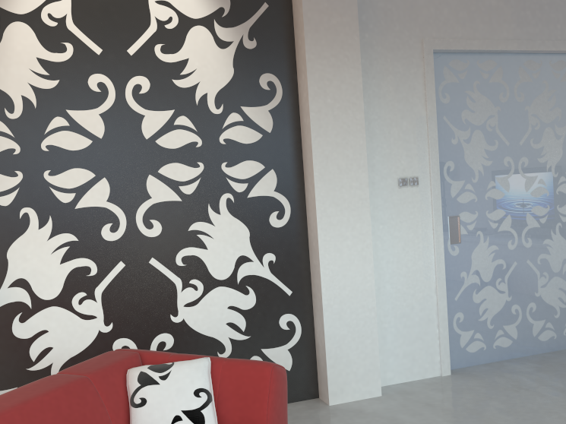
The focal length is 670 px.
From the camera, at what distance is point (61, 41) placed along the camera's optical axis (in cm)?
426

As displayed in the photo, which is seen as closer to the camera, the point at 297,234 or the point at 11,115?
the point at 11,115

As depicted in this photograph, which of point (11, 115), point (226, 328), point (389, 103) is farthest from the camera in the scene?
point (389, 103)

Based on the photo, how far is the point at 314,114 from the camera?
4.55 metres

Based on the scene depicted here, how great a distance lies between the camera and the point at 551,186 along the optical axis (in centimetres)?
548

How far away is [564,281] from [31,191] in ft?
13.7

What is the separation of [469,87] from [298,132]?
1501 mm

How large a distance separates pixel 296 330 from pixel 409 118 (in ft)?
5.76

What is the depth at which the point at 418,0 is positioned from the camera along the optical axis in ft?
16.4

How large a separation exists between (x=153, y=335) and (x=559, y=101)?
3.73 meters

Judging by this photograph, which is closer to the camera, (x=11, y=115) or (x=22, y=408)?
(x=22, y=408)

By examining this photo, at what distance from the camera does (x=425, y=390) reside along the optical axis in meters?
4.75

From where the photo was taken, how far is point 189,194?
14.8 feet

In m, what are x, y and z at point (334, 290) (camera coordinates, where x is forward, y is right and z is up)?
(4.60, 0.36, -0.54)

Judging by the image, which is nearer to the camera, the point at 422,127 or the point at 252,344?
the point at 252,344

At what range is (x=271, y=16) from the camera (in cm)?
466

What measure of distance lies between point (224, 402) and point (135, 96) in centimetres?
214

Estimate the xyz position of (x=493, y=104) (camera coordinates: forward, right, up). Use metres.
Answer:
(5.30, 1.67, 0.85)

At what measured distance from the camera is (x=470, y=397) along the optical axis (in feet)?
14.8

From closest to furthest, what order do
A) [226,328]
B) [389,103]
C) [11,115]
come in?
[11,115]
[226,328]
[389,103]

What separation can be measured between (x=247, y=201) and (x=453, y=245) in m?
1.71

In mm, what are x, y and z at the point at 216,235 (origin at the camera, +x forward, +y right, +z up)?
(4558, -443, -162)

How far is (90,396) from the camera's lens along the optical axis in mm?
3007
